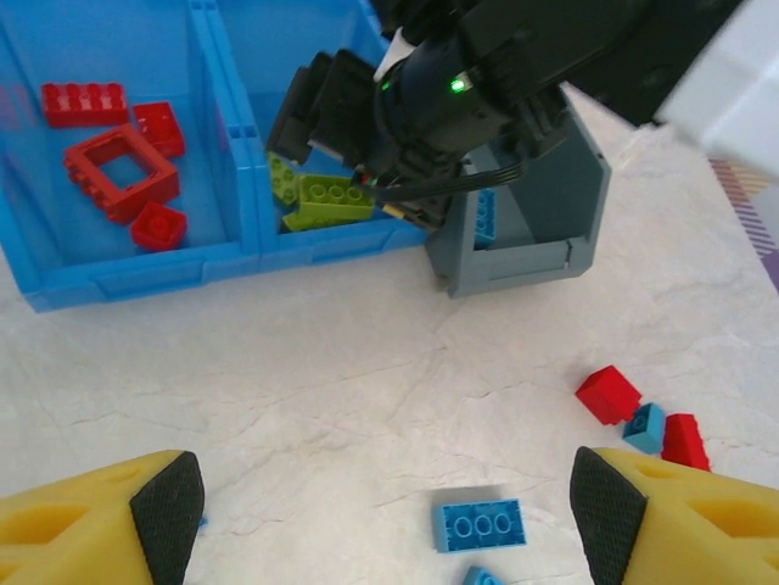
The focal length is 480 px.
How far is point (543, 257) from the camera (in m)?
0.432
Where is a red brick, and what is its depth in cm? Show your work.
Pixel: (606, 394)
Endpoints: (591, 376), (630, 418)
Apparent size = √((630 - 591)² + (418 - 376)²) = 57 px
Actual size ≈ 4.8 cm
Distance = focal length · actual size / apparent size = 480 · 4.8 / 57 = 40.4 cm
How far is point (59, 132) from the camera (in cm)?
40.9
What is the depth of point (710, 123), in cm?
14.3
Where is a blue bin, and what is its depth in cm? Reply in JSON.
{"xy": [146, 274], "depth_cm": 32.9}
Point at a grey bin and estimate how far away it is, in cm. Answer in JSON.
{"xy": [523, 262], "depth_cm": 42.6}
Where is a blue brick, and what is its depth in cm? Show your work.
Pixel: (478, 524)
Endpoints: (434, 529), (522, 522)
Apparent size = √((522 - 434)² + (529 - 522)²) = 88 px
Actual size ≈ 6.8 cm
Distance = focal length · actual size / apparent size = 480 · 6.8 / 88 = 37.1 cm
